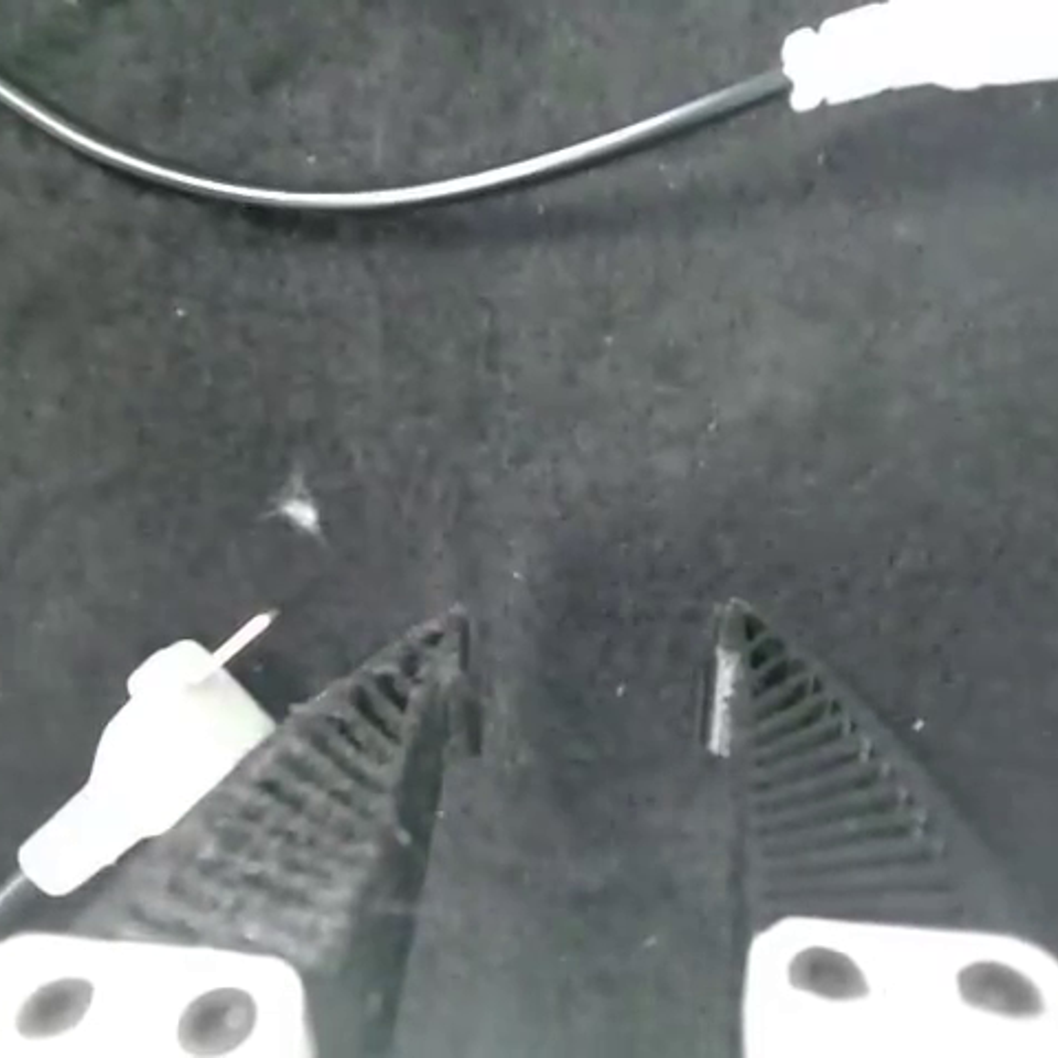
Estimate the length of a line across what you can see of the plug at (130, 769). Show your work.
Actual size ≈ 4.0 cm
Endpoints: (22, 873), (230, 675)
Size in pixels = √((230 - 22)² + (873 - 675)²) = 287 px
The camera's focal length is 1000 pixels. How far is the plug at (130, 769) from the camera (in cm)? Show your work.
Distance = focal length × actual size / size in pixels = 1000 × 4.0 / 287 = 13.9 cm
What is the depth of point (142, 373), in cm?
13.4
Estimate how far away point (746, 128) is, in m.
0.12
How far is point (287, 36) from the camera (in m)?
0.13
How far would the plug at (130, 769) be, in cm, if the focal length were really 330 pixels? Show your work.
Distance = focal length × actual size / size in pixels = 330 × 4.0 / 287 = 4.6 cm
